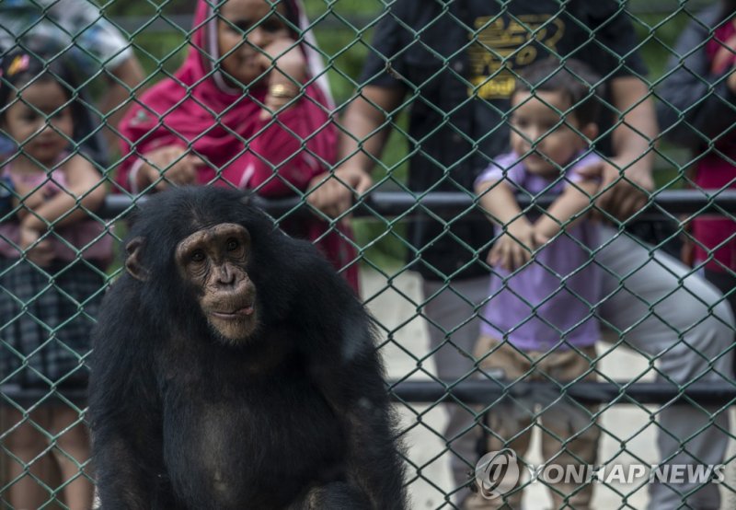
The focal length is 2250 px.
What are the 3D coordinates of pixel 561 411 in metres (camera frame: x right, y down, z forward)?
(0.65, 0.52, 7.54)

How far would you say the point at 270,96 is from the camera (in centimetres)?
718

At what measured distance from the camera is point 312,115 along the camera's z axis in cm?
795

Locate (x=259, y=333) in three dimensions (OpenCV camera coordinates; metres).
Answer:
(-0.30, 0.22, 6.27)

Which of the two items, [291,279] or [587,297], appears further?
[587,297]

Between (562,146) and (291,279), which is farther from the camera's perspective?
(562,146)

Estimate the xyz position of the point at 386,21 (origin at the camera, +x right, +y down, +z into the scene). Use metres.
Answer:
(0.07, -0.84, 8.15)

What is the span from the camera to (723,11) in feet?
27.4

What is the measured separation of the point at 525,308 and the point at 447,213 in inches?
25.2

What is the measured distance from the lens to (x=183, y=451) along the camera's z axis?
637 centimetres

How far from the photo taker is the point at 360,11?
1608 centimetres

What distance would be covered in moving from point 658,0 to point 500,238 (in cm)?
927

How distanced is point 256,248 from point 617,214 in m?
1.54

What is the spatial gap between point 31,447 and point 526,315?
5.89ft

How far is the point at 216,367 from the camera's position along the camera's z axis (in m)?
6.37

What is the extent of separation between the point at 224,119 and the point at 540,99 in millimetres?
1845

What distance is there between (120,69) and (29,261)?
2.50 m

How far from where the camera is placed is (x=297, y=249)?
20.8ft

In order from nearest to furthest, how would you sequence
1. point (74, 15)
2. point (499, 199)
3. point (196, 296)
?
point (196, 296) → point (499, 199) → point (74, 15)

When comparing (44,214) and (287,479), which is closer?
(287,479)

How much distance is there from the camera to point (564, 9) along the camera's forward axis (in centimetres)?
635

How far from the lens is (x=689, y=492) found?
6734 mm

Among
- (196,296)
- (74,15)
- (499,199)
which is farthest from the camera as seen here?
(74,15)
